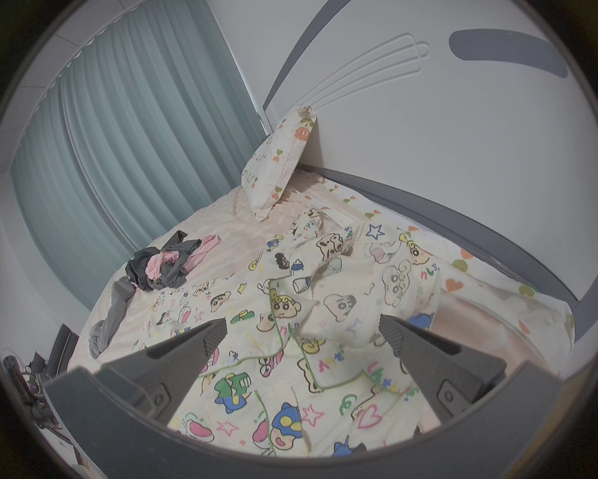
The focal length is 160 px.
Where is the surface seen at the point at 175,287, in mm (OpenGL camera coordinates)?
(-345, -137, -373)

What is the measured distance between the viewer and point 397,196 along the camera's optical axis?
319 mm

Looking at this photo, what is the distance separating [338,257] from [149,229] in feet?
5.793

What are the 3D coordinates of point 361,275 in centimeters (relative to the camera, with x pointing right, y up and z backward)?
(8.9, -5.1, -21.6)

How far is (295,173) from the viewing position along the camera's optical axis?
2.688 ft

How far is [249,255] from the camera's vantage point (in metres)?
0.371

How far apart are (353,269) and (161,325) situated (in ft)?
1.356

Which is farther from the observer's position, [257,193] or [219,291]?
[257,193]

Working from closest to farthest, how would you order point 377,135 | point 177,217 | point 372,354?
point 372,354, point 377,135, point 177,217

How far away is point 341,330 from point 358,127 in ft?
1.299

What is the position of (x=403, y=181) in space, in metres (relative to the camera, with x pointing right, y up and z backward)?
(0.211, 0.115, -0.279)

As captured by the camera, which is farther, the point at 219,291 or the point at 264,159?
the point at 264,159

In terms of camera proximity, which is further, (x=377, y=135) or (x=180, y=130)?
(x=180, y=130)

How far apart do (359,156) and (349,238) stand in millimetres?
263

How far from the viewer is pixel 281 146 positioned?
0.490 m

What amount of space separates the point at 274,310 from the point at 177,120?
5.241ft

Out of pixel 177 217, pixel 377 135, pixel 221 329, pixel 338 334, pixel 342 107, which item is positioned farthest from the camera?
pixel 177 217

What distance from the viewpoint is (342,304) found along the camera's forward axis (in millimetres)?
200

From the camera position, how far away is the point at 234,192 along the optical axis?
3.065 ft

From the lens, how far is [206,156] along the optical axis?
1.163m

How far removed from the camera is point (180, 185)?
3.841 ft

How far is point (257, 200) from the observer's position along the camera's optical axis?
537 millimetres

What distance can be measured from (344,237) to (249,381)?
22.4cm
